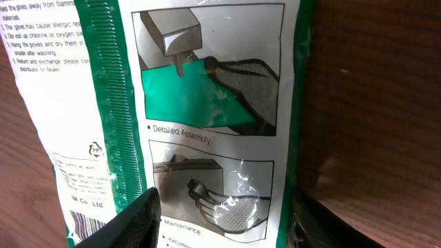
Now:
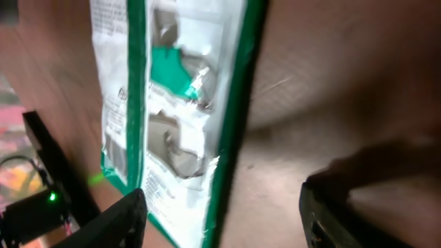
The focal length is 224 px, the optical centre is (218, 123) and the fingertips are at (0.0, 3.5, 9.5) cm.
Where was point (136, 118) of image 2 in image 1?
[130, 176]
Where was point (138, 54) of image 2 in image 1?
[117, 86]
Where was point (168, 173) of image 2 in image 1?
[206, 232]
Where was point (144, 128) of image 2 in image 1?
[147, 184]
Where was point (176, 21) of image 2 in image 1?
[197, 18]
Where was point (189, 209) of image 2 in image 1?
out of view
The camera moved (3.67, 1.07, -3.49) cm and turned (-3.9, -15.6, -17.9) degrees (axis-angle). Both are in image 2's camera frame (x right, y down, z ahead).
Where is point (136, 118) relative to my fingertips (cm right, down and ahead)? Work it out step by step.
In image 1: (130, 176)
Lens distortion: small
Corrected for the turn = (130, 176) rotated by (3.9, 15.6, 17.9) degrees = (186, 139)
Parallax in x = 186 - 136 = 50 px
Pixels from centre = 186 - 218 = -32 px
Depth = (focal length · move right - pixels from centre · move ahead) / parallax = (224 · 3.67 - (-32) · (-3.49)) / 50 = (822.08 - 111.68) / 50 = 710.4 / 50 = 14.2 cm
Right of the camera = (x - centre x) · depth / focal length = (136 - 218) · 14.2 / 224 = -5.2 cm
Down from the camera = (y - centre y) · depth / focal length = (118 - 123) · 14.2 / 224 = -0.3 cm
Offset = (right, down, depth) - fingertips = (-5.2, -0.3, 14.2) - (0.0, 3.5, 9.5) = (-5.2, -3.8, 4.7) cm
Between the fingers? no
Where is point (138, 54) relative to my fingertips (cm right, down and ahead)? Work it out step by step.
In image 1: (117, 86)
Lens distortion: small
Corrected for the turn = (117, 86) rotated by (3.9, 15.6, 17.9) degrees = (199, 55)
Parallax in x = 199 - 138 = 61 px
Pixels from centre = 199 - 218 = -19 px
Depth = (focal length · move right - pixels from centre · move ahead) / parallax = (224 · 3.67 - (-19) · (-3.49)) / 61 = (822.08 - 66.31) / 61 = 755.77 / 61 = 12.4 cm
Right of the camera = (x - centre x) · depth / focal length = (138 - 218) · 12.4 / 224 = -4.4 cm
Down from the camera = (y - centre y) · depth / focal length = (54 - 123) · 12.4 / 224 = -3.8 cm
Offset = (right, down, depth) - fingertips = (-4.4, -3.8, 12.4) - (0.0, 3.5, 9.5) = (-4.4, -7.3, 2.9) cm
Between the fingers? no
